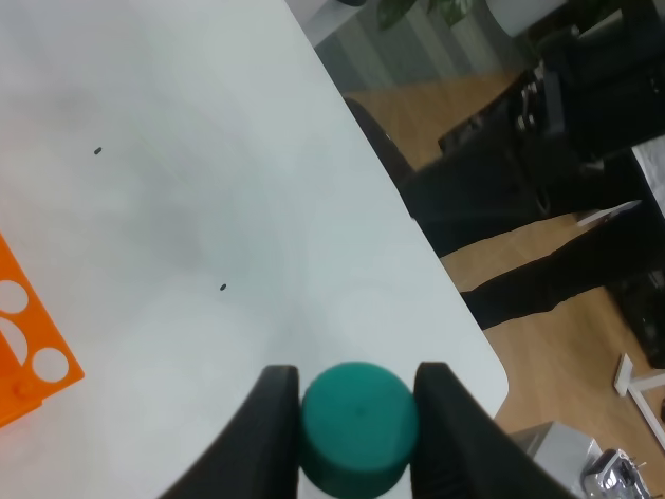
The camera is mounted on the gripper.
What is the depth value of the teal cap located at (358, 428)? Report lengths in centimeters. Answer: 10.4 centimeters, roughly.
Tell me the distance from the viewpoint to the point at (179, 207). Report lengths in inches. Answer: About 18.3 inches.
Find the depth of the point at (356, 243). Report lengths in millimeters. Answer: Close to 607 millimeters.
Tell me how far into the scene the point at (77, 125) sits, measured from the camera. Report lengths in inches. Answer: That's 17.0 inches.
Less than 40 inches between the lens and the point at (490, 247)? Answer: No
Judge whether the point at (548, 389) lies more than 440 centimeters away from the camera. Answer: No
